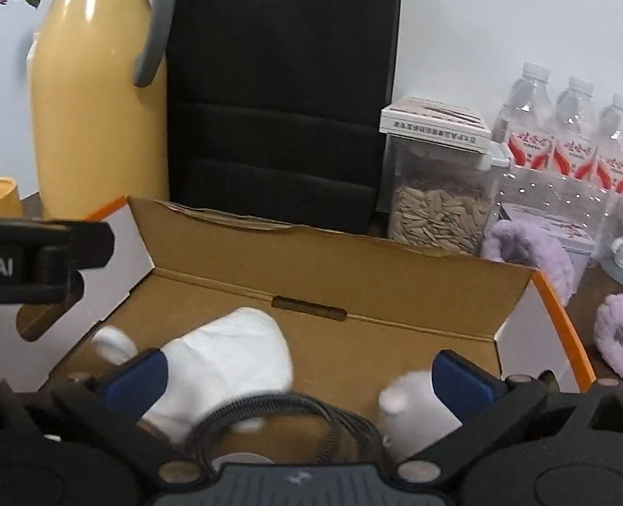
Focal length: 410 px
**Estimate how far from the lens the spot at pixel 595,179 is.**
39.9 cm

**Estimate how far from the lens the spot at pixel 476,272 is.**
27.5 cm

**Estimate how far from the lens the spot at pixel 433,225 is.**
39.6 cm

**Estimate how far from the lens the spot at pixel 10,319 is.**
19.2 cm

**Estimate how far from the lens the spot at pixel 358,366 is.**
26.9 cm

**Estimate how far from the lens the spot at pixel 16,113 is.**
63.0 cm

